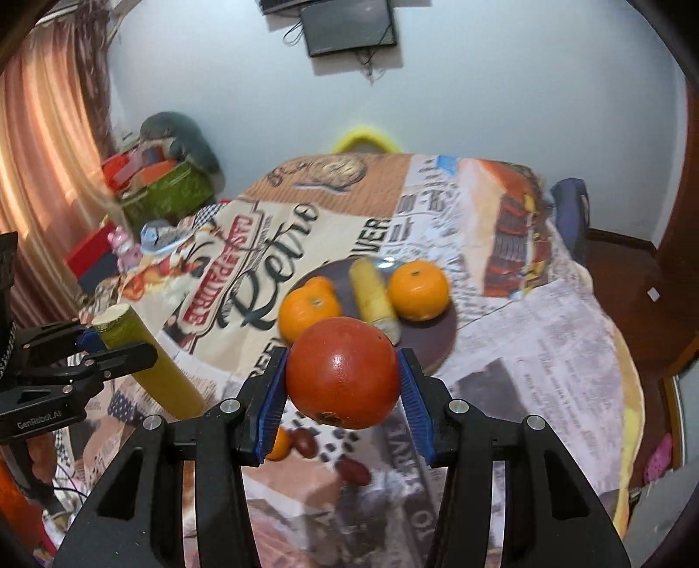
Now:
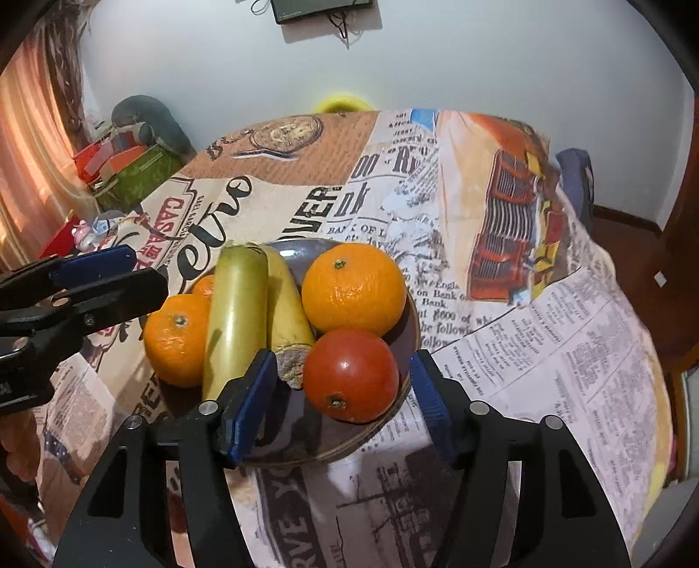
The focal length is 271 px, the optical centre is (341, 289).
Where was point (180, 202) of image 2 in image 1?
[250, 220]
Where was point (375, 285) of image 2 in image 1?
[436, 282]
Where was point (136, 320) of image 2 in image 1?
[235, 309]
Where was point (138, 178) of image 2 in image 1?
[167, 193]
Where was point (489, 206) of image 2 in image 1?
[495, 237]
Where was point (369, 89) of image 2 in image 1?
[389, 124]
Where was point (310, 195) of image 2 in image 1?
[367, 225]
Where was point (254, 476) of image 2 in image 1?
hidden
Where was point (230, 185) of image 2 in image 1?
[296, 210]
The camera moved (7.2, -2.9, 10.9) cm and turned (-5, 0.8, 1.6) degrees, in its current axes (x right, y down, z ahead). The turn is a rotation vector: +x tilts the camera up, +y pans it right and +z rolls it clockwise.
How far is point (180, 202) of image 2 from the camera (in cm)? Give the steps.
Same point in image 1: (250, 220)
Lens distortion: too large to triangulate
Depth ≈ 36.5 cm
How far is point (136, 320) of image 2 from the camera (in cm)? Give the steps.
Same point in image 1: (235, 309)
Lens distortion: too large to triangulate
Depth ≈ 22.4 cm
